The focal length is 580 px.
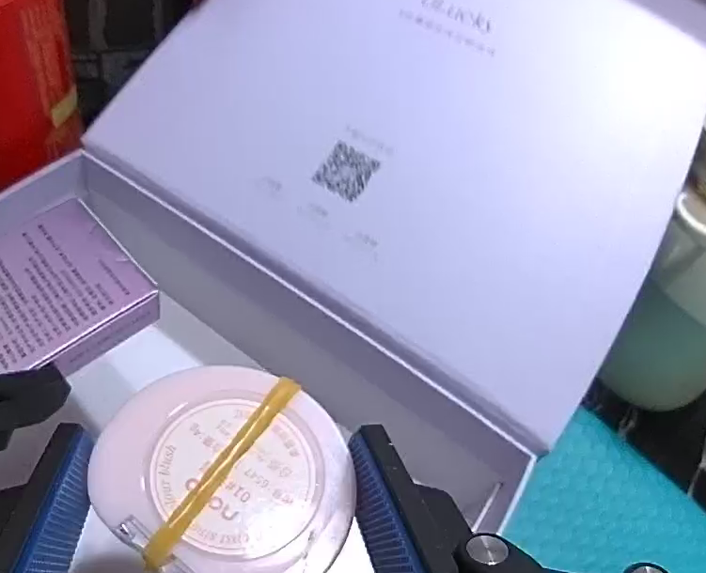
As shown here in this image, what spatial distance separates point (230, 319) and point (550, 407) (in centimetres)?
12.8

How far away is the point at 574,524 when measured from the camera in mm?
215

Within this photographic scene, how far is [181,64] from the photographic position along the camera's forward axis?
231 mm

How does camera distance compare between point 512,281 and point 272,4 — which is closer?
point 512,281

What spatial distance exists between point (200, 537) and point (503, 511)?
10.2 cm

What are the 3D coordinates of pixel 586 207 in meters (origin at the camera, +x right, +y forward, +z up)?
(0.084, 0.193, 0.027)

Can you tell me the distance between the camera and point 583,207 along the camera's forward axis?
0.19m

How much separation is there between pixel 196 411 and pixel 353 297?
87 millimetres

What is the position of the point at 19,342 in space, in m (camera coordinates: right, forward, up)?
(-0.088, 0.136, -0.015)

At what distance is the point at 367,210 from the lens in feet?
0.66

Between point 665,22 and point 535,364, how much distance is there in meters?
0.17

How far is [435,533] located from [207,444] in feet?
0.17

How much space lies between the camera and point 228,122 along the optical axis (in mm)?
218

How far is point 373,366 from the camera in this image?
0.645 feet

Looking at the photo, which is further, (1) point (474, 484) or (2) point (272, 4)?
(2) point (272, 4)

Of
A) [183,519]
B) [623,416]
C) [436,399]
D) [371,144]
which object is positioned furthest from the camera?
[623,416]

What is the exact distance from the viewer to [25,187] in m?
0.21

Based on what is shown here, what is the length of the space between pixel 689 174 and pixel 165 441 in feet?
0.72

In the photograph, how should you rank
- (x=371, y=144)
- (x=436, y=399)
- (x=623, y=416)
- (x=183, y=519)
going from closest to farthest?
1. (x=183, y=519)
2. (x=436, y=399)
3. (x=371, y=144)
4. (x=623, y=416)

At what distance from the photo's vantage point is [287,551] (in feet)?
0.34

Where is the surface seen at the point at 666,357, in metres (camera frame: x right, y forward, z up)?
(0.148, 0.241, -0.032)

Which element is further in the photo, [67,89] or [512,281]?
[67,89]

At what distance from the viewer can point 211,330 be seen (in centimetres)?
24.2
